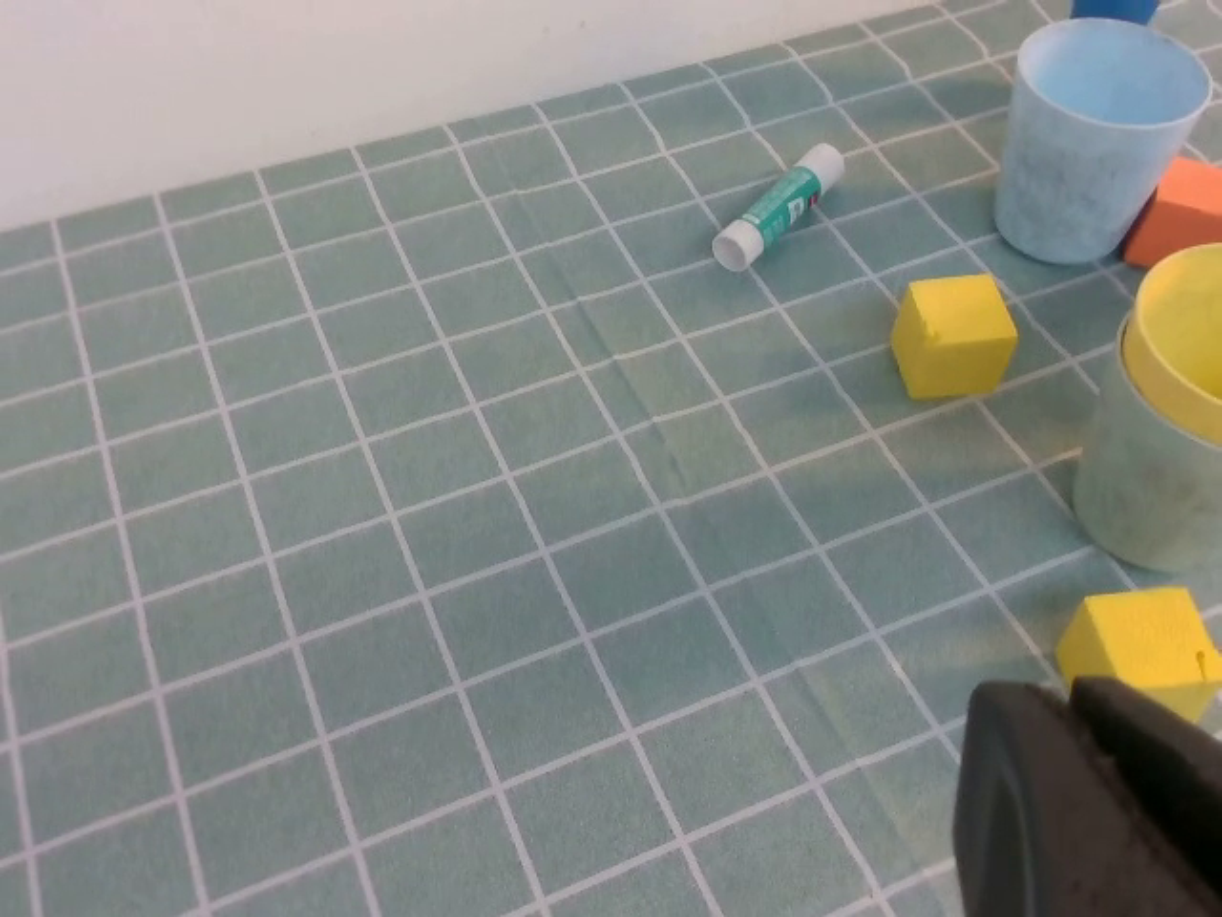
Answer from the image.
The physical width of the yellow block seen at (951, 335) comes out to 5 cm.
